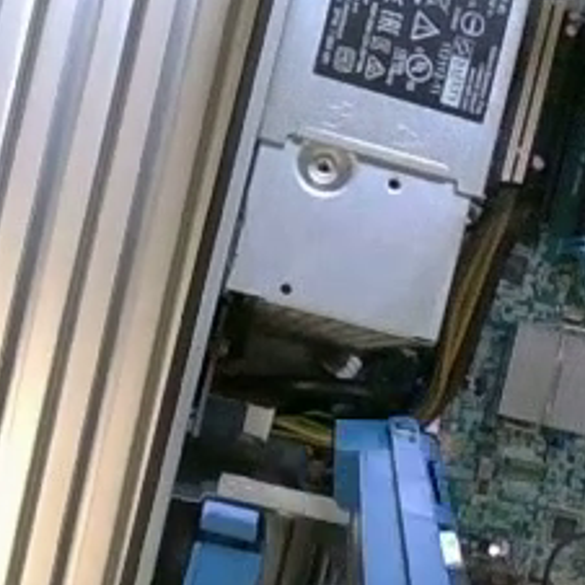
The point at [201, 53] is 0.0 centimetres above the tabletop.
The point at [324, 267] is 16.6 centimetres above the tabletop.
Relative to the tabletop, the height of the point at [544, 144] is 2.6 centimetres.
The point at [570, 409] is 3.1 centimetres above the tabletop.
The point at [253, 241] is 16.7 centimetres above the tabletop.
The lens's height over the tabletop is 45.1 centimetres.
